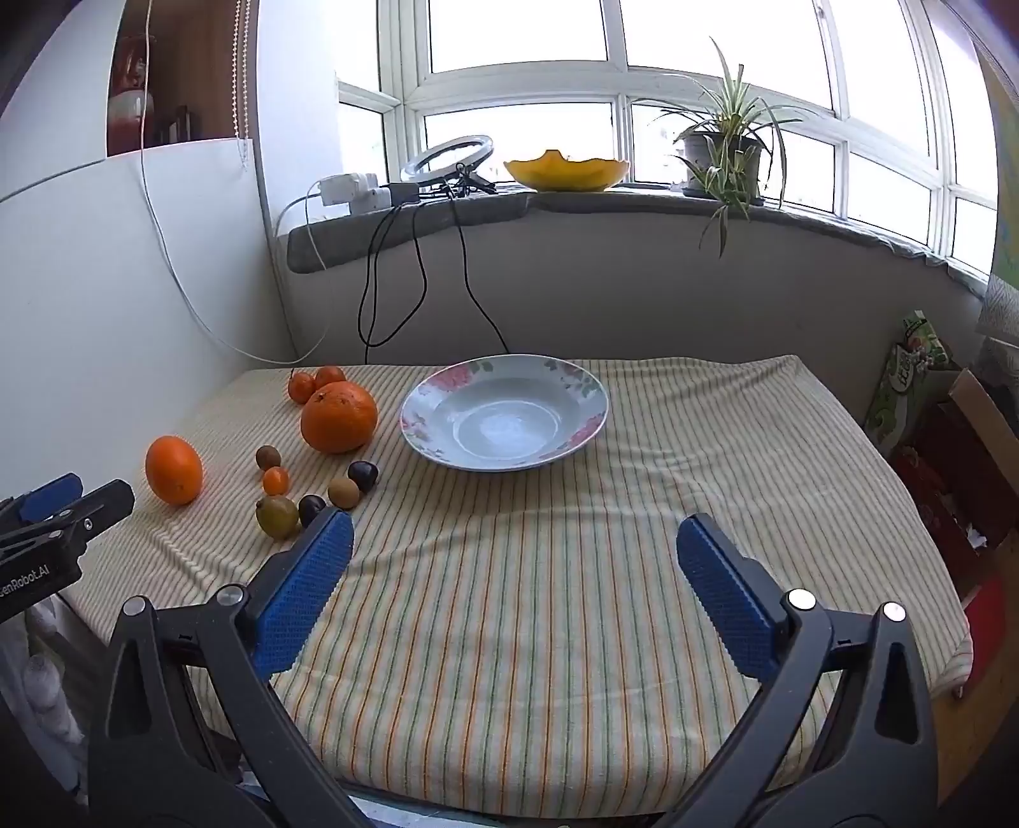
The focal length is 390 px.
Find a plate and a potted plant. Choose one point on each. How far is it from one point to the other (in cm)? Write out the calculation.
Plate: pixel (507, 412), depth ~ 37.1 cm
Potted plant: pixel (723, 144), depth ~ 34.5 cm
Difference across the image ~ 40.9 cm
Depth difference = 37.1 - 34.5 = 2.6 cm
Straight-line distance = sqrt(difference across the image**2 + depth difference**2) = sqrt(40.9**2 + 2.6**2) = 41.0 cm
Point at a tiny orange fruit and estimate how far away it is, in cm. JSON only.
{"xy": [274, 481], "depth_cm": 28.7}
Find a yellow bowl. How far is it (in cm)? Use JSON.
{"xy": [549, 174], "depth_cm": 47.7}
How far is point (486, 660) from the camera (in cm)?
17.4
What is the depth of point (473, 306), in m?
0.59
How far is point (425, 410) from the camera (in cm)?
34.9
